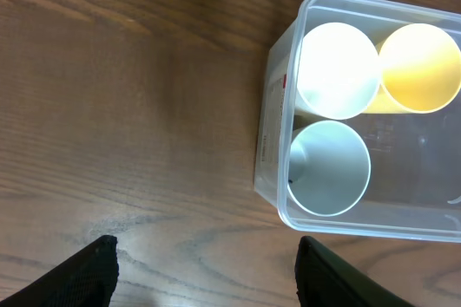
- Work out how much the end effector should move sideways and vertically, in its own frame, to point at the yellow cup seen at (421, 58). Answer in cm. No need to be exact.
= 20 to the right; 4 up
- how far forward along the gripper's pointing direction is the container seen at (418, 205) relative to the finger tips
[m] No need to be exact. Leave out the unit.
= 0.20
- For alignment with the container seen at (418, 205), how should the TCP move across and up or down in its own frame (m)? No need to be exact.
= 0.26 to the right; 0.14 down
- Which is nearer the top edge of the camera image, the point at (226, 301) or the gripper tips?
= the gripper tips
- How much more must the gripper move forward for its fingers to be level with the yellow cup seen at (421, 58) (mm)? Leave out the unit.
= 192
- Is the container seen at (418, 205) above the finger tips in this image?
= yes
